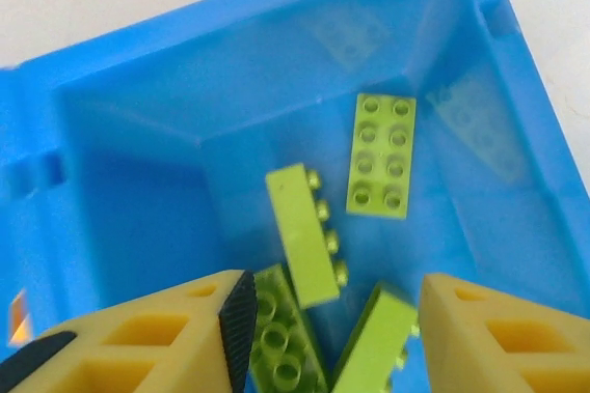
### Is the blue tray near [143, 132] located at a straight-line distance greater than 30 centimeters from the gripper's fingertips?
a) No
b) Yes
a) No

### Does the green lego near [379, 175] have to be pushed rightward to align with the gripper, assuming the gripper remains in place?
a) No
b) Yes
a) No

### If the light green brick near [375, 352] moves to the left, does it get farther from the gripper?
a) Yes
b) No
b) No

